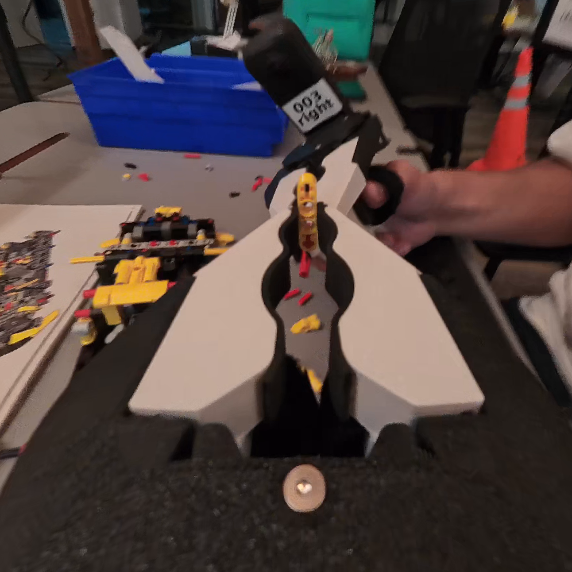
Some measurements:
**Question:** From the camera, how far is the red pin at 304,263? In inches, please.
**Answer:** It's about 6.6 inches away.

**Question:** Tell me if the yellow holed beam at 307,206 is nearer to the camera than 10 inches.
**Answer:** yes

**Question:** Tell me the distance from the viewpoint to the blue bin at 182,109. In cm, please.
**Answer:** About 48.7 centimeters from the camera.

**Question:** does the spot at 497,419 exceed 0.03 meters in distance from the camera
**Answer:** yes

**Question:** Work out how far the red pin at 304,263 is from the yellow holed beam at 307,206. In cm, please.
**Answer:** Close to 3.8 centimeters.

